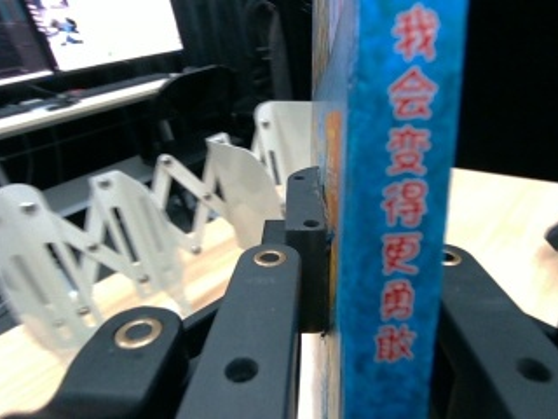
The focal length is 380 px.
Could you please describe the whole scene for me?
A blue item with red Chinese characters stands upright in the foreground, between the dark parts of a gripper. Behind it, a white folding object with hinged slats sits on a light wooden surface. In the blurry background there is a lit screen on a desk, with a dark chair and dark curtains or walls nearby.
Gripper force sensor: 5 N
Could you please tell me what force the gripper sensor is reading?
It reads 5 N.
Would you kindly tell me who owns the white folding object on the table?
I can't tell that from the photo.
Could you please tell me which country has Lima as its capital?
Peru.
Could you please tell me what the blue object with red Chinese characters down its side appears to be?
It looks like a book.
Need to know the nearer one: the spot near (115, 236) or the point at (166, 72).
The spot near (115, 236).
